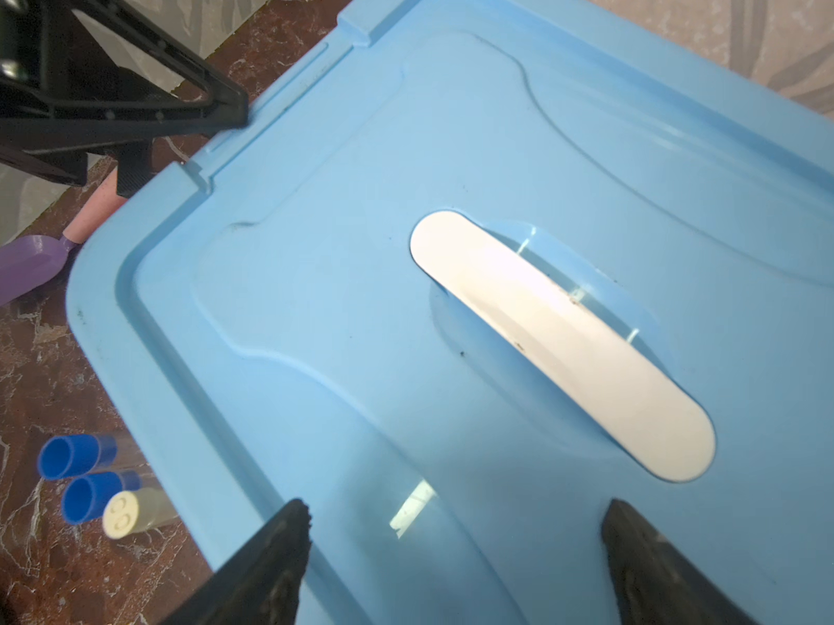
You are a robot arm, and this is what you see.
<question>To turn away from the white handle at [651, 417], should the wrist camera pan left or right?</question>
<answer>left</answer>
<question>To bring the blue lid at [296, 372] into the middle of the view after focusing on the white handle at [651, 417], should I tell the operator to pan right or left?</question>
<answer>left</answer>
